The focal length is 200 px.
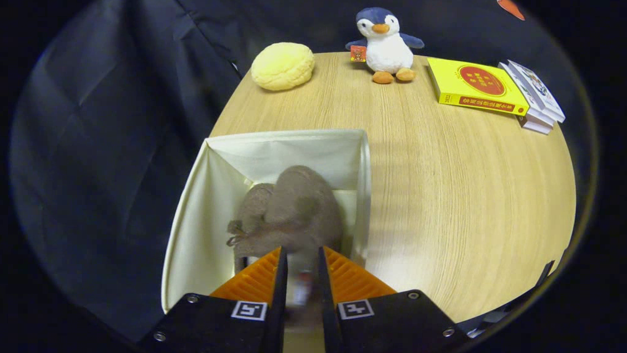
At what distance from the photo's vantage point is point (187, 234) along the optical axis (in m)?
0.196

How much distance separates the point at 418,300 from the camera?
65mm

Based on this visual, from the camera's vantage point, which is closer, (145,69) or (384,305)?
(384,305)

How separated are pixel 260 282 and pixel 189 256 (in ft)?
0.523

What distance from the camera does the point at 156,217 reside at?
0.668m

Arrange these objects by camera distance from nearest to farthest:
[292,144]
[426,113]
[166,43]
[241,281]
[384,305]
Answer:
[384,305] < [241,281] < [292,144] < [426,113] < [166,43]

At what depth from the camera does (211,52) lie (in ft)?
2.323

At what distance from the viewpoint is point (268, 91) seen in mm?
520

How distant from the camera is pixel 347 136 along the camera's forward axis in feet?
0.638

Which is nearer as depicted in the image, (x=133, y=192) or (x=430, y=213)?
(x=430, y=213)

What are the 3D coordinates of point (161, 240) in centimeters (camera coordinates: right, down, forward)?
(-66.4, 33.9, 67.1)

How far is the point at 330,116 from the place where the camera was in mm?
430

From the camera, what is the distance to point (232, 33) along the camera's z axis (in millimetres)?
656

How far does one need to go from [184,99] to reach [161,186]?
19.75 inches

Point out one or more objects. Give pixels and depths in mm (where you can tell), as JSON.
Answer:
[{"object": "yellow bun-shaped cushion", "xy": [283, 65], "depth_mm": 415}, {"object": "tabletop", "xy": [455, 198], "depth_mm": 292}, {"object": "brown shoe", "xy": [304, 200]}, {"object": "open storage box", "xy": [195, 228], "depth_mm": 209}, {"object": "plush penguin", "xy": [387, 47], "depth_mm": 361}]

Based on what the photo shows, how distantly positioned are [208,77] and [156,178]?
1.999ft

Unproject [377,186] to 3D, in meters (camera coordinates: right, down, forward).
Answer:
(0.112, 0.020, 0.339)
